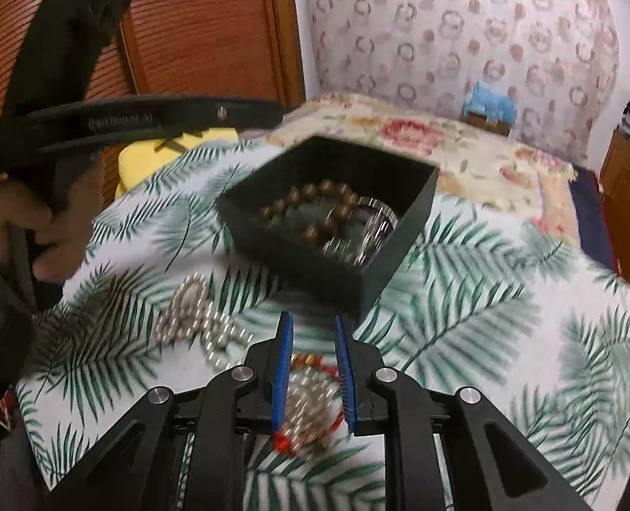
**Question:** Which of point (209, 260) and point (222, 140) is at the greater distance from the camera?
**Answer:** point (222, 140)

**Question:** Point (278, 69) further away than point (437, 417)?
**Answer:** yes

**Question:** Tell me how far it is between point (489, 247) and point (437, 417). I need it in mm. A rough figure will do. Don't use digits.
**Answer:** one hundred ninety millimetres

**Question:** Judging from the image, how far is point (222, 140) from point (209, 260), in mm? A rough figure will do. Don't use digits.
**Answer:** two hundred seventy-eight millimetres

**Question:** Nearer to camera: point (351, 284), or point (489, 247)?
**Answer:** point (351, 284)

